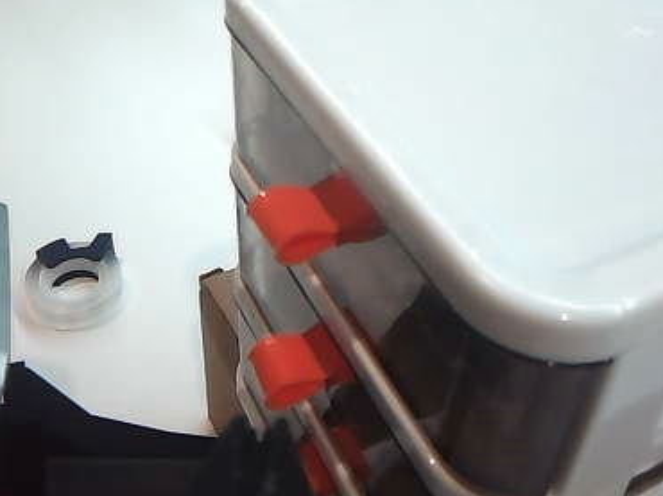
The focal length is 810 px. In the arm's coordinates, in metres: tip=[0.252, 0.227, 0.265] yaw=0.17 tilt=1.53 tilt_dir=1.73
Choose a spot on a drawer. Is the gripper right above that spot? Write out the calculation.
Drawer: at (563, 140)
Spot straight below the gripper: (261, 460)
Offset right in the picture: about 0.049 m
Offset up in the picture: about 0.068 m
Picture right, in the arm's axes = (cos(yaw), sin(yaw)) = (cos(0.17), sin(0.17)) = (0.986, 0.169)
Picture up, in the arm's axes = (-sin(yaw), cos(yaw)) = (-0.169, 0.986)
Move = offset right * picture right + offset up * picture up = 0.049 * (0.986, 0.169) + 0.068 * (-0.169, 0.986) = (0.037, 0.075) m
Target = tip + move = (0.252, 0.227) + (0.037, 0.075) = (0.289, 0.302) m
Distance to move = sqrt(0.037^2 + 0.075^2) = 0.084 m
Lined up (within 0.02 m)? 0.084 >= 0.02, so no
